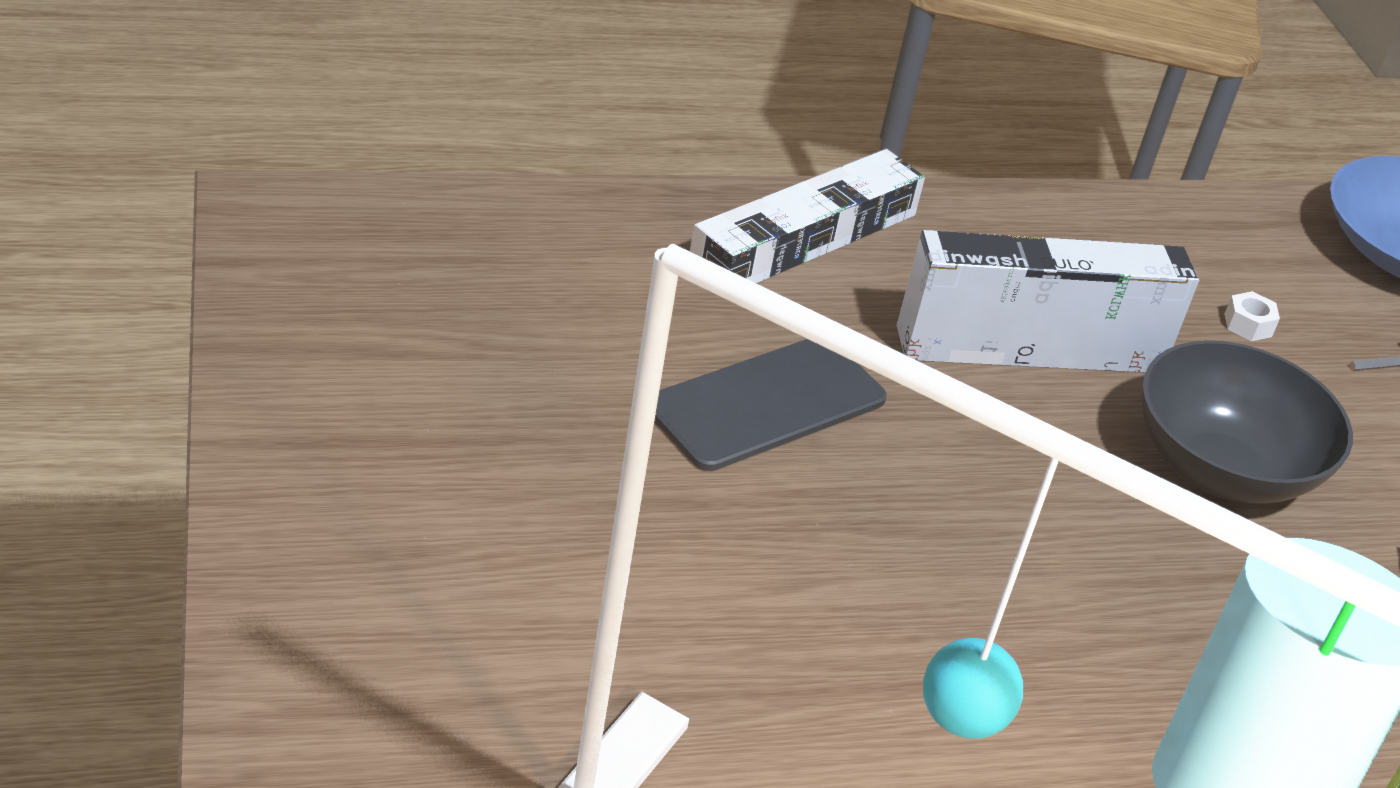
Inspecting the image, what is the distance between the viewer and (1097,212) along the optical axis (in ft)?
4.670

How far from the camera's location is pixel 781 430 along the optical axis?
1.173 meters

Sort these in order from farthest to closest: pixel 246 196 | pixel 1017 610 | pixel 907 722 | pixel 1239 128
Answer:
pixel 1239 128 → pixel 246 196 → pixel 1017 610 → pixel 907 722

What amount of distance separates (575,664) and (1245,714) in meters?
0.434

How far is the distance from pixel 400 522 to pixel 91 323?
1355 millimetres

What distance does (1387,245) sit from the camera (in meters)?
1.437

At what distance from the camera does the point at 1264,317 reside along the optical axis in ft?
4.333

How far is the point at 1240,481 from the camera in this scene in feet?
3.745

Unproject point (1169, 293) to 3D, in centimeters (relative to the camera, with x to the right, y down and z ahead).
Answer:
(31.0, -6.6, 123.6)

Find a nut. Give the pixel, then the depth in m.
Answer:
(1251,316), 1.320 m

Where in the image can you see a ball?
[972,689]

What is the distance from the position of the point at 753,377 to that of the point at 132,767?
92.6 cm

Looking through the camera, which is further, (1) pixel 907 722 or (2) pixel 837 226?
(2) pixel 837 226

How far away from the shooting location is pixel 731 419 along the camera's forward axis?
117.4cm

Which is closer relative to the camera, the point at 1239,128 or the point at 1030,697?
the point at 1030,697

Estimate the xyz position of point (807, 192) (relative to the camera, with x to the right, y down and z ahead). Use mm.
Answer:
(76, -142, 1325)

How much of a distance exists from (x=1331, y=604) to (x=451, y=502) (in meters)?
0.566

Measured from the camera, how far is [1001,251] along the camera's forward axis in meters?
1.223

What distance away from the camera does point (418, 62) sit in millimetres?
2842
